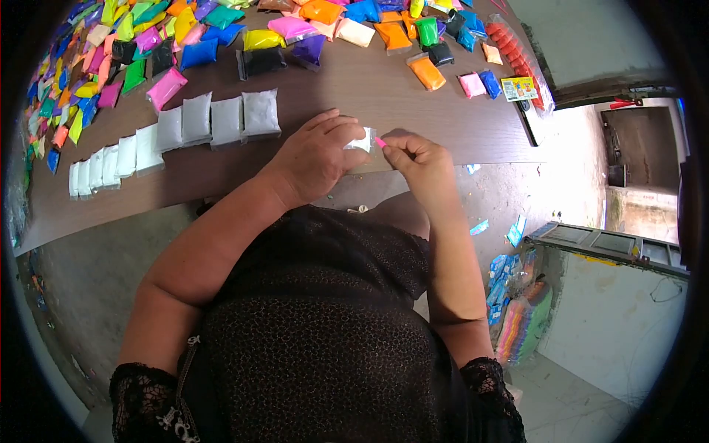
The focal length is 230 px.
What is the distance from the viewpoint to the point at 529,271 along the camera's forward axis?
1.263 meters

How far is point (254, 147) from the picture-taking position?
27.6 cm

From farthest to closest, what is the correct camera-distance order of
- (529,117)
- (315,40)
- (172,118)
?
1. (529,117)
2. (315,40)
3. (172,118)

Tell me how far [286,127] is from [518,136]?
51.2cm

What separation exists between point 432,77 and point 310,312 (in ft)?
1.275

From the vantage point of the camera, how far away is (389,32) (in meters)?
0.284

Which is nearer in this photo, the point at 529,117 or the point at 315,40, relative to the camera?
the point at 315,40

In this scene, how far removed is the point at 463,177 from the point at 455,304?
1030 millimetres

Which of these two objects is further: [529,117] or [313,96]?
[529,117]

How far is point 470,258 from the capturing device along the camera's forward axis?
28.4 centimetres

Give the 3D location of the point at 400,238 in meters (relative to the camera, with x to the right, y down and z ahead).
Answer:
(0.105, 0.052, 0.475)

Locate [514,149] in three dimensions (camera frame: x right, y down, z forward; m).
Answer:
(0.381, -0.151, 0.413)

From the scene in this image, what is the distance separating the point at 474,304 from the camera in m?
0.282

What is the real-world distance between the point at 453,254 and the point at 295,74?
0.336m

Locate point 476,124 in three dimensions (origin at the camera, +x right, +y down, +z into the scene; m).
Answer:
(0.245, -0.176, 0.372)

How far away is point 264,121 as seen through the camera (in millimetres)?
257

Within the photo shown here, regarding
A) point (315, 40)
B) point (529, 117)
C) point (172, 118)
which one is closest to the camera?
point (172, 118)

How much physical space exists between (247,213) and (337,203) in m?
0.748

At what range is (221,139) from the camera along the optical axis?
252 mm

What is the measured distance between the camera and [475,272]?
0.934 ft

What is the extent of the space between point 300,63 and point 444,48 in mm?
266

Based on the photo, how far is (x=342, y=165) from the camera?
25.5 cm
